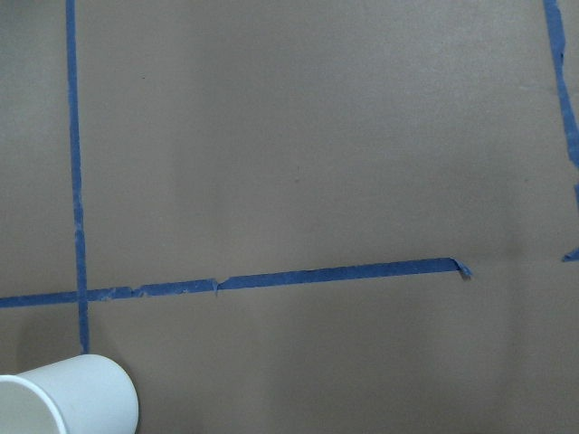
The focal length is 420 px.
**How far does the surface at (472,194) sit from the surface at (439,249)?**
45mm

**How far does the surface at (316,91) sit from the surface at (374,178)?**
83mm

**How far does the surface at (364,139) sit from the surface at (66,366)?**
280mm

